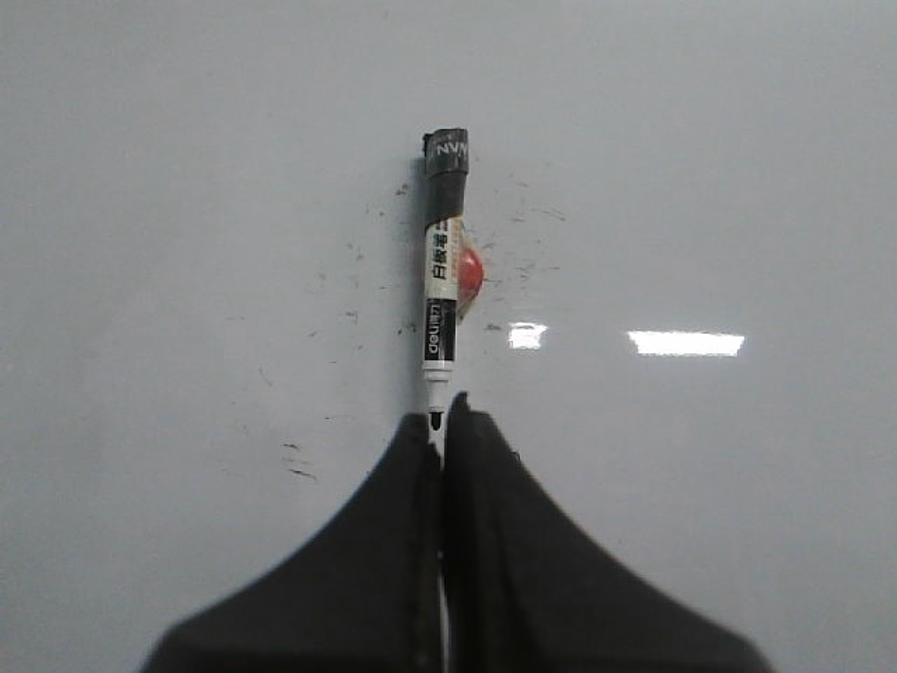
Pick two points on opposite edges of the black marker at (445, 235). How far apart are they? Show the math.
Real span ≈ 13.3 cm
Edge pixels: (445, 129), (445, 410)
Apparent span = 410 - 129 = 281 px
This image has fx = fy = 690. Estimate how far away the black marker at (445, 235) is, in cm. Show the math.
Depth = focal length * real span / apparent span = 690 * 13.3 / 281 = 32.7 cm
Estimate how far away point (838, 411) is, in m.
0.328
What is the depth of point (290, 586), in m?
0.068
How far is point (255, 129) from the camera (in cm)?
35.1
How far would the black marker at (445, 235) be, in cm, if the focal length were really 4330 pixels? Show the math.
Depth = focal length * real span / apparent span = 4330 * 13.3 / 281 = 204.9 cm
